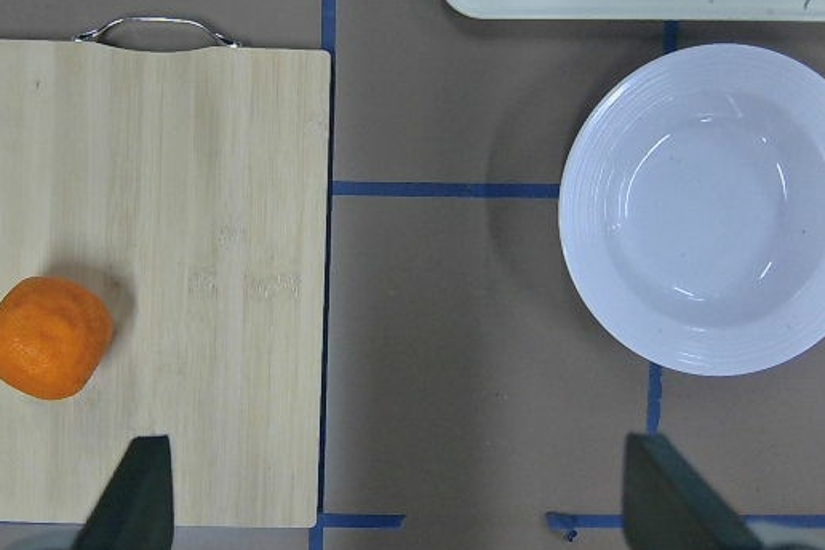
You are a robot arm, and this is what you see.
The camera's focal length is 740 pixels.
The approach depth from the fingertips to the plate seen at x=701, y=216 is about 14.4 in.
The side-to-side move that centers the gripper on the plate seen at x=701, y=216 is 9.6 in to the right.
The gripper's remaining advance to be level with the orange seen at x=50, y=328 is 11.0 in.
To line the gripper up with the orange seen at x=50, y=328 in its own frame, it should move 7.3 in to the left and 2.3 in down.
